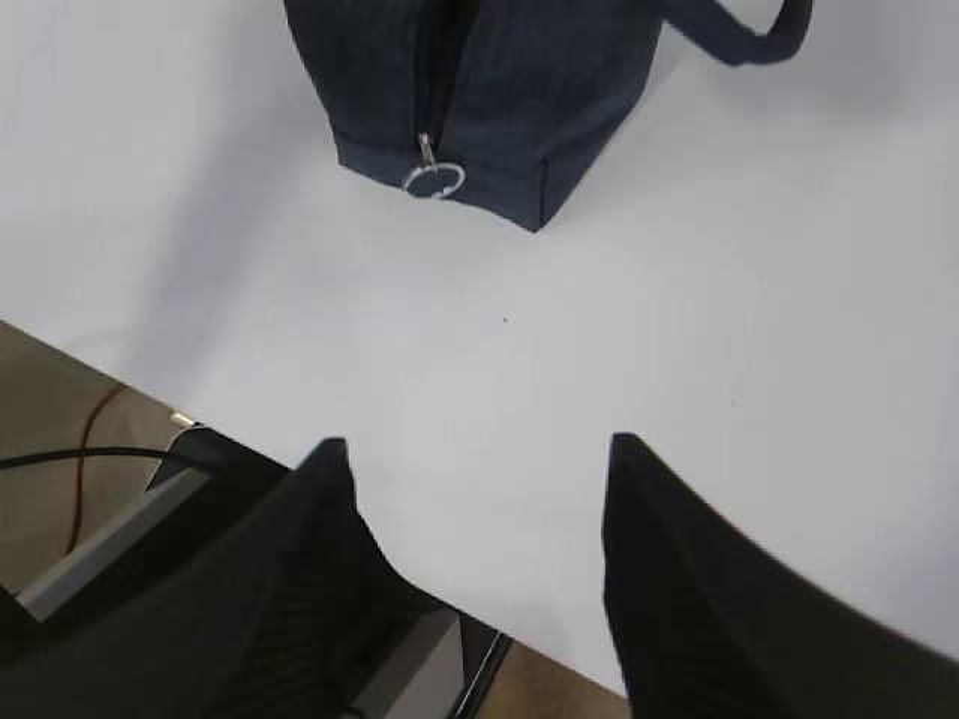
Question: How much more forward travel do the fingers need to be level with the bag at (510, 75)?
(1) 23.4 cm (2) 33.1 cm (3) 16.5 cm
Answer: 3

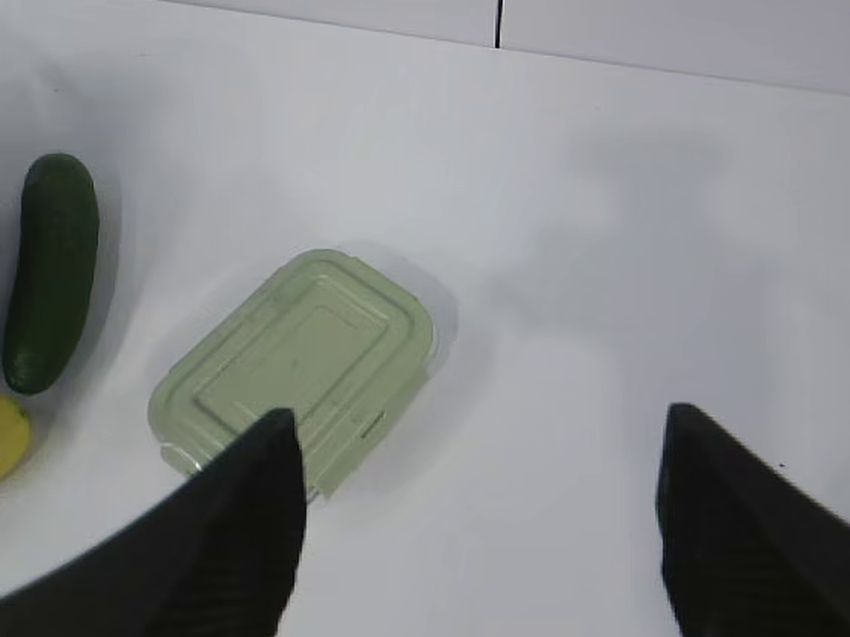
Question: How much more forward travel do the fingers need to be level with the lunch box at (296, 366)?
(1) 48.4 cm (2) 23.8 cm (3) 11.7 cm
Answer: 2

